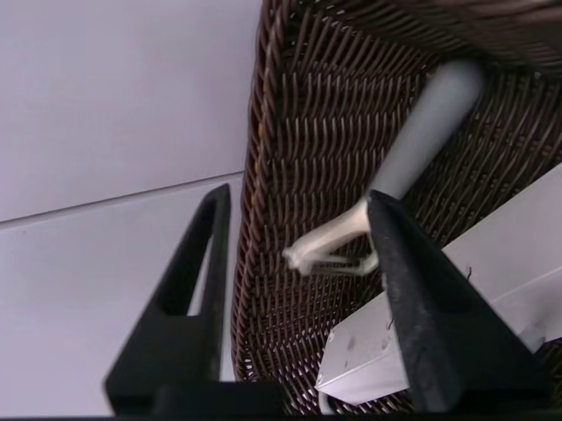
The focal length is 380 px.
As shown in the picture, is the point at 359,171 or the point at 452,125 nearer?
the point at 452,125

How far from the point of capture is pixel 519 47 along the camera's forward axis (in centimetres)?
13.2

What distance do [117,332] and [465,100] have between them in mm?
229

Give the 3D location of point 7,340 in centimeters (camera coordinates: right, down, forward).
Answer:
(-13.7, 6.5, 18.3)

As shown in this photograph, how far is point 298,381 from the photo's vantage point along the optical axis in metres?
0.294

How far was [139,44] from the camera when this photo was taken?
0.144 m

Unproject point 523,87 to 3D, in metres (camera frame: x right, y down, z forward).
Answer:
(0.111, -0.056, 0.174)

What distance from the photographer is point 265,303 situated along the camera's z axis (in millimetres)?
256

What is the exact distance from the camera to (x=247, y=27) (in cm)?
16.3

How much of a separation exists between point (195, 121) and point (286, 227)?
8.3 centimetres

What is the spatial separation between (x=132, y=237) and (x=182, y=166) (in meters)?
0.045

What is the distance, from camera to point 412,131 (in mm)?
204

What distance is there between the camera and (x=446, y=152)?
21.3 cm

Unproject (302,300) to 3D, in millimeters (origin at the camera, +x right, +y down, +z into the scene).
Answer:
(15, 65, 273)

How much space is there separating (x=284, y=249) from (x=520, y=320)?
0.423 ft

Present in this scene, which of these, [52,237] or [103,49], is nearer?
[103,49]

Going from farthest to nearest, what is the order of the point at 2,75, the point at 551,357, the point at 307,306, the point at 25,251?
the point at 307,306, the point at 551,357, the point at 25,251, the point at 2,75

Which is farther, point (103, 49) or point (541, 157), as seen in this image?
point (541, 157)

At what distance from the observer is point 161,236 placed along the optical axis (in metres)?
0.201

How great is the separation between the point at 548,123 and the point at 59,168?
21.2 cm

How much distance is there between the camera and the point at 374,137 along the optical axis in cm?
21.8

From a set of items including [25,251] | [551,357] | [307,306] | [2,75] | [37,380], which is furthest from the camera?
[307,306]

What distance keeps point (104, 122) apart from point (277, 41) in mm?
79
